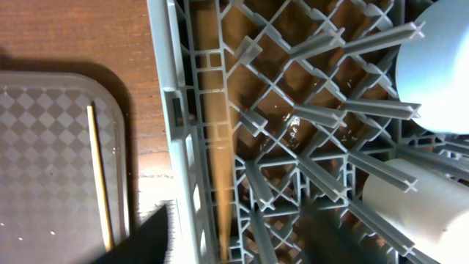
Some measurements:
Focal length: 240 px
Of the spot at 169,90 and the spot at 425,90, the spot at 169,90 is higher.
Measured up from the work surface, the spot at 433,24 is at 6.2 centimeters.
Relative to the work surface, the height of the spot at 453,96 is 8.3 centimeters.
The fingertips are 15.5 centimeters off the work surface.
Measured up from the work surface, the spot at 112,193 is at 0.0 centimeters.
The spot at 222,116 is 1.7 centimeters above the work surface.
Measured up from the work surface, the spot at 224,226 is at 1.7 centimeters.
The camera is 24.2 centimeters above the work surface.
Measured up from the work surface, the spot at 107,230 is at 0.0 centimeters.
